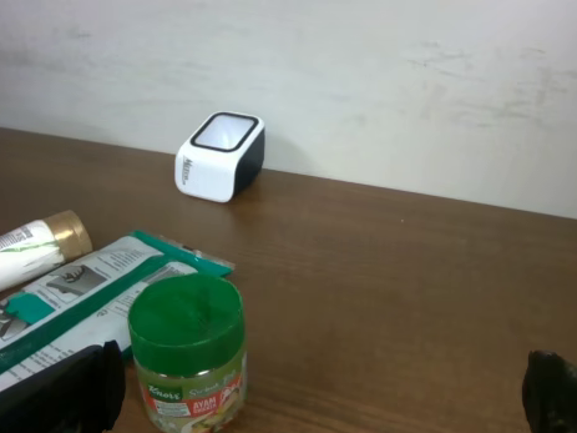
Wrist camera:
the green-lidded jar at pixel (186, 312) left/right of gripper: left
the green-lidded jar at pixel (186, 312) along-axis offset from the jaw tips (millimetres): 119
